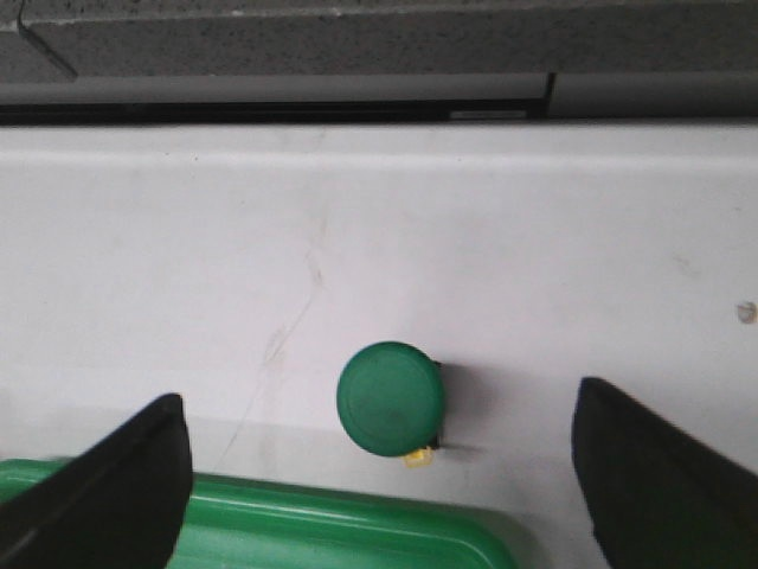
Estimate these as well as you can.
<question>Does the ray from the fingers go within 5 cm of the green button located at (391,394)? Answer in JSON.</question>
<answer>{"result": true}</answer>
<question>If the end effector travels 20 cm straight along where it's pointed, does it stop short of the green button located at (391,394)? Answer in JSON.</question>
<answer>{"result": false}</answer>
